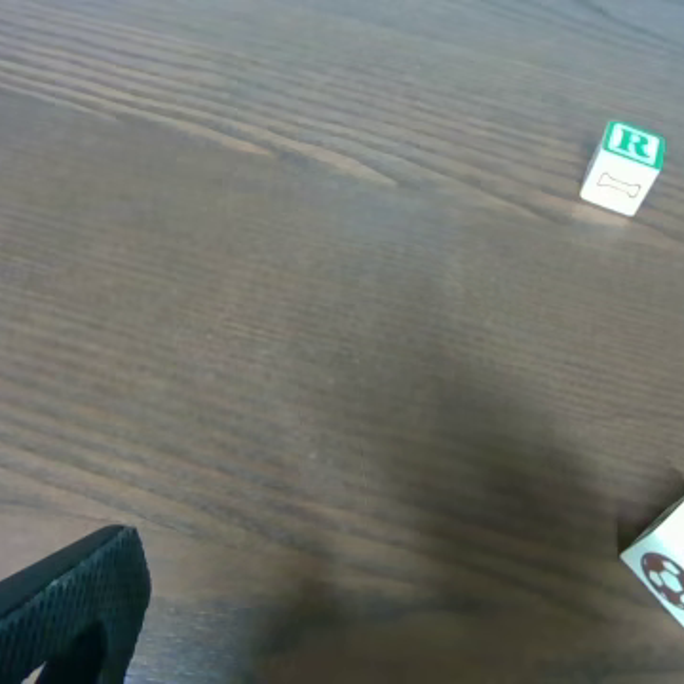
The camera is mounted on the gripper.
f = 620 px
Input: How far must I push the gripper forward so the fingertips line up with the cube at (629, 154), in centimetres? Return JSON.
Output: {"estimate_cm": 23.0}
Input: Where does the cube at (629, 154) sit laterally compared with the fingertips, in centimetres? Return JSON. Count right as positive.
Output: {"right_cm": 9.7}
